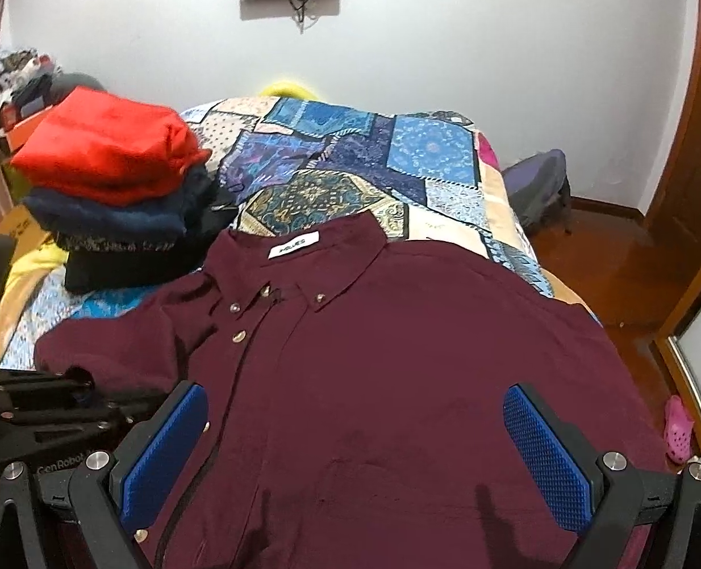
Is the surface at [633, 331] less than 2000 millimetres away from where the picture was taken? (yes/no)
Yes
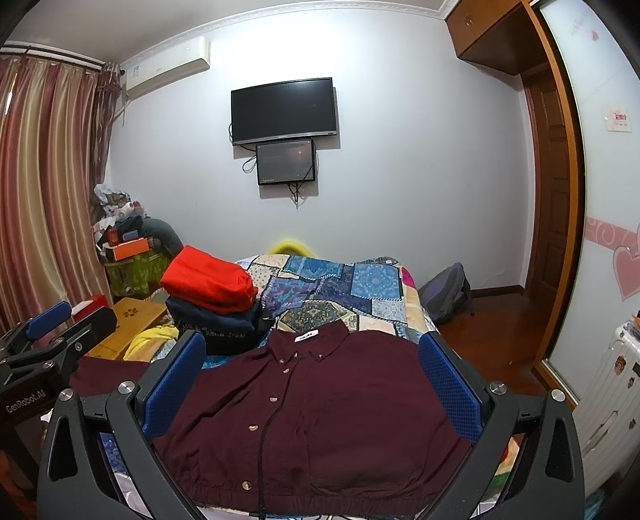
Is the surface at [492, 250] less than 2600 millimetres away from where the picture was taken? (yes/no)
Yes
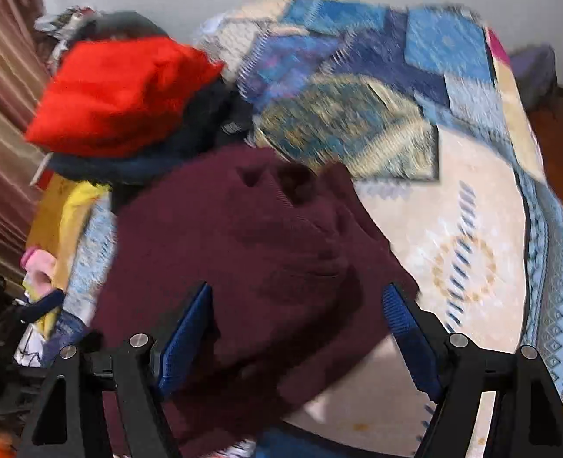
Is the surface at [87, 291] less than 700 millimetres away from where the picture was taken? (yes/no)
Yes
